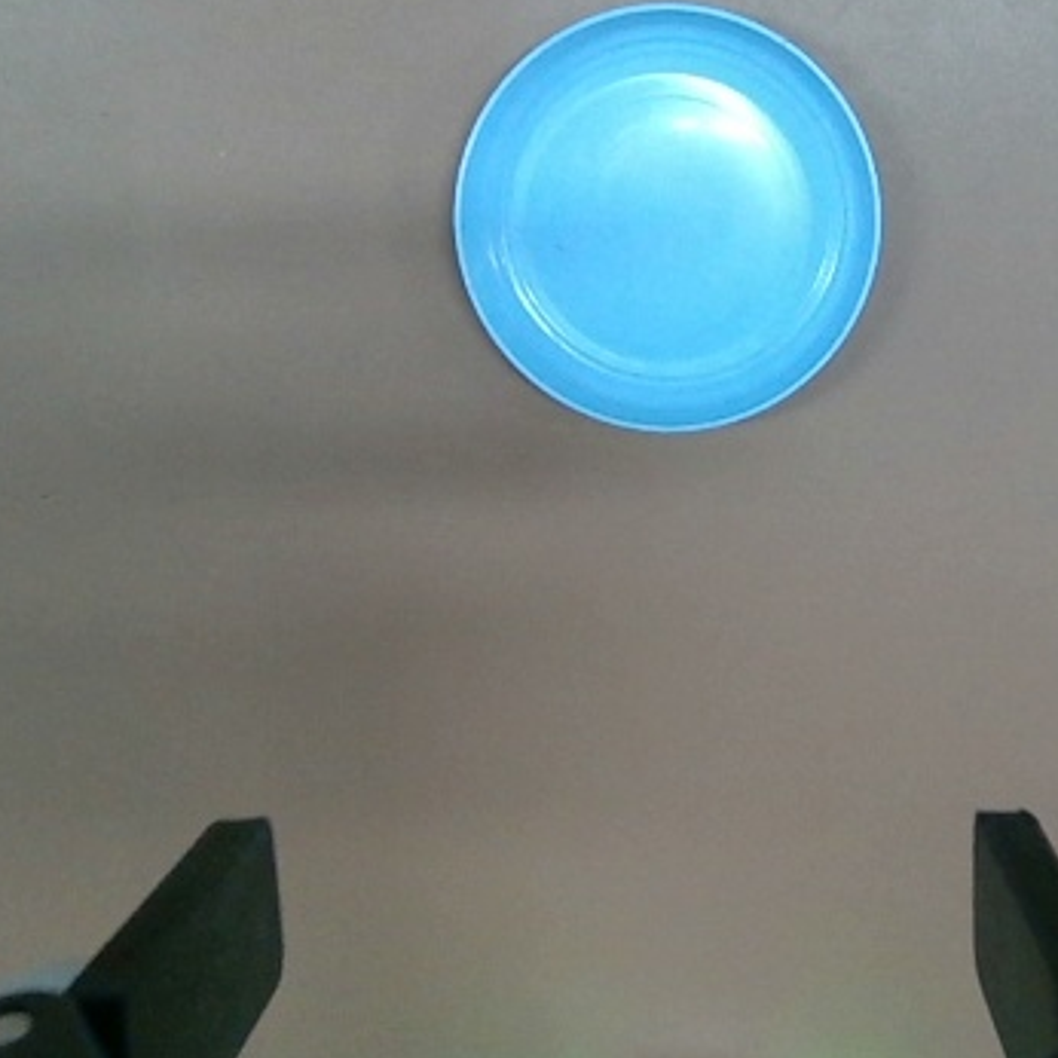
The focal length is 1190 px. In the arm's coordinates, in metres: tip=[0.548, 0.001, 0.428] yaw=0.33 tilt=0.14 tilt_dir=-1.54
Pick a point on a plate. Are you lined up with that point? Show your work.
Plate: at (668, 206)
Going straight down, the gripper lands at: (709, 311)
Error right in the image ≈ -0.020 m
Error up in the image ≈ 0.051 m
Image right, in the arm's axes = (cos(yaw), sin(yaw)) = (cos(0.33), sin(0.33)) = (0.946, 0.324)
Image up, in the arm's axes = (-sin(yaw), cos(yaw)) = (-0.324, 0.946)
Move = error right · image right + error up · image up = -0.020 · (0.946, 0.324) + 0.051 · (-0.324, 0.946) = (-0.035, 0.042) m
Goal = tip + move = (0.548, 0.001) + (-0.035, 0.042) = (0.513, 0.043) m
Distance to move = √((-0.035)² + 0.042²) = 0.055 m
Lined up (within 0.02 m)? 0.055 ≥ 0.02, so no
